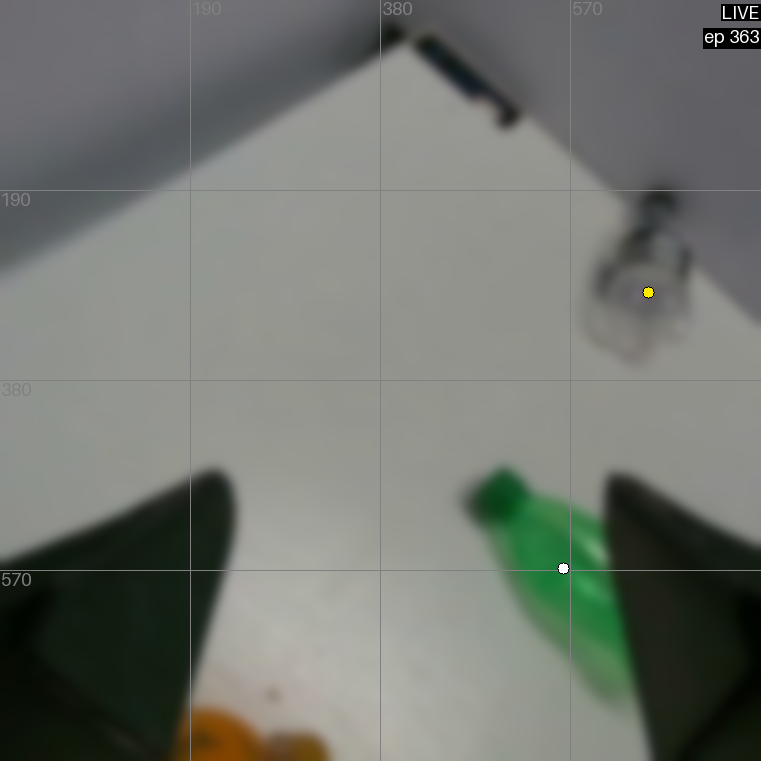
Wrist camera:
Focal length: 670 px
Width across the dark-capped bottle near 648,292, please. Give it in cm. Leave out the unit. 5.5
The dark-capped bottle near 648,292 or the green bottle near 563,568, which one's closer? green bottle
